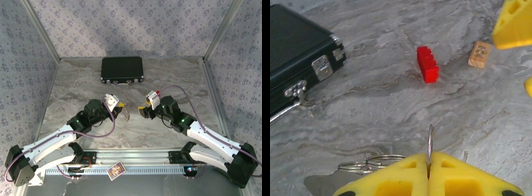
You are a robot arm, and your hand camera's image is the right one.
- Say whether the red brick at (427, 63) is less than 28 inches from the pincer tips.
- Yes.
